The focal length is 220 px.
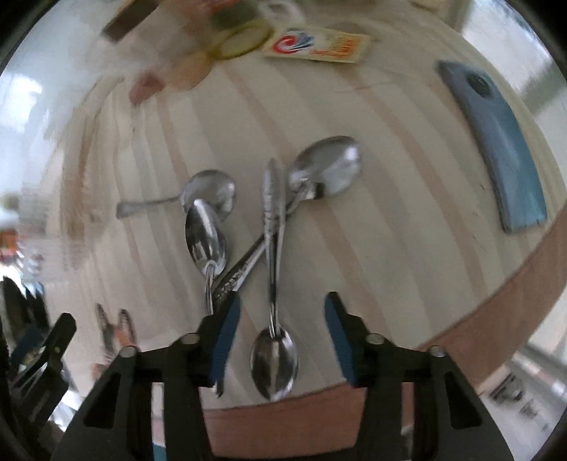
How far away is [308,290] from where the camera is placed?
154 millimetres

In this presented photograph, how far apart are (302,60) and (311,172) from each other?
121 millimetres

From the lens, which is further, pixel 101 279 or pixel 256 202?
pixel 101 279

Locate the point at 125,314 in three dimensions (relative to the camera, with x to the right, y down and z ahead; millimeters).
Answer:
(-184, 86, 200)

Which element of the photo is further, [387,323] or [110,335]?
[110,335]

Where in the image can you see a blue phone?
(496, 142)

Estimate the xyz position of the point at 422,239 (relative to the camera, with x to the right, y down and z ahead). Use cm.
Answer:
(10.4, -0.1, 13.5)

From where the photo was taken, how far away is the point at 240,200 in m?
0.17

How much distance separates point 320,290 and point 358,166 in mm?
94

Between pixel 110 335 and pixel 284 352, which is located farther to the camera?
pixel 110 335

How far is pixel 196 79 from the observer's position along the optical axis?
0.546 feet

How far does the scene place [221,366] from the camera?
0.08 metres

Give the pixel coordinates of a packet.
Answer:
[319,44]

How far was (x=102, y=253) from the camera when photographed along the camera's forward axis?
0.21m

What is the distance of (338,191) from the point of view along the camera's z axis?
147mm

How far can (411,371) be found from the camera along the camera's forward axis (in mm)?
62

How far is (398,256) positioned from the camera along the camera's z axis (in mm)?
140

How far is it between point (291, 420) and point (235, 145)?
0.26m

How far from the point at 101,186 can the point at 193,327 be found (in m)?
0.22
